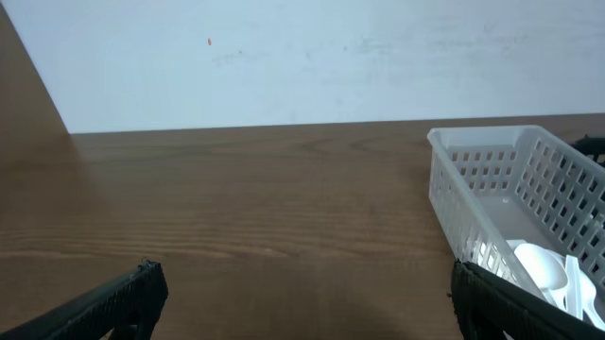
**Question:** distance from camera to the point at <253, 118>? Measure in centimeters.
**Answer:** 61.2

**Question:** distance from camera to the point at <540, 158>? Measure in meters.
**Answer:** 0.330

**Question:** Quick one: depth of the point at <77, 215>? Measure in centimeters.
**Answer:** 40.3

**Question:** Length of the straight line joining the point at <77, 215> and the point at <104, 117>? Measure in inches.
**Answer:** 11.7

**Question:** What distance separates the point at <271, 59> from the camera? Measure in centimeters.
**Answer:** 54.6

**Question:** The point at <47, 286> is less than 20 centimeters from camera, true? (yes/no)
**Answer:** No.

